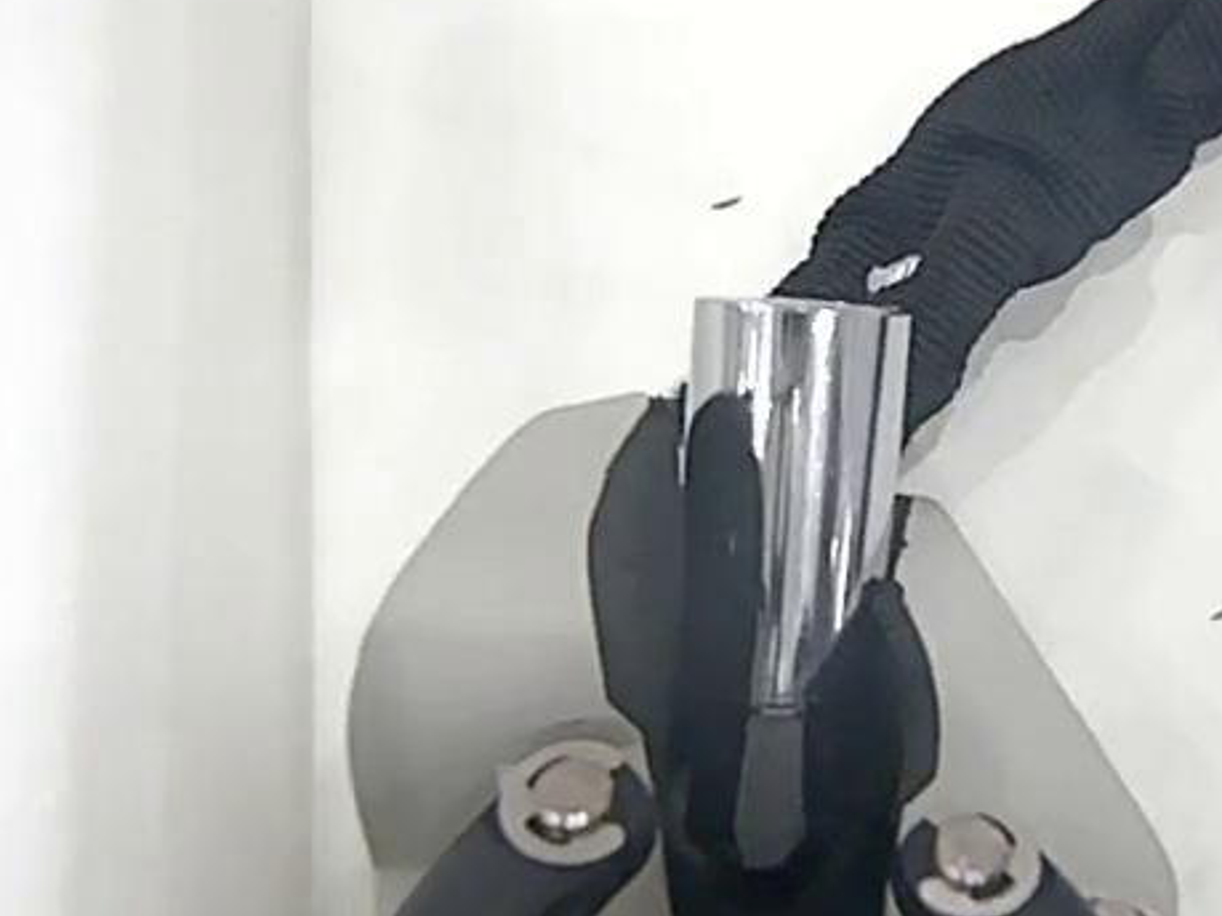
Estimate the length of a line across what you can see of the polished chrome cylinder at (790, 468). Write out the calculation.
Actual size ≈ 3.5 cm
Edge pixels: (770, 709), (804, 300)
Apparent size = √((804 − 770)² + (709 − 300)²) = 410 px
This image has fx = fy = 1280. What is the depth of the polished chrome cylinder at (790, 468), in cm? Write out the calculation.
Depth = focal length × actual size / apparent size = 1280 × 3.5 / 410 = 10.9 cm
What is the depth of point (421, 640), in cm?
9.6
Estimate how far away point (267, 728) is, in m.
0.134
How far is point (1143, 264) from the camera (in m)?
0.153
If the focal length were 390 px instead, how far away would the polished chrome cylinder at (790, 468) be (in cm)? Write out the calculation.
Depth = focal length × actual size / apparent size = 390 × 3.5 / 410 = 3.3 cm
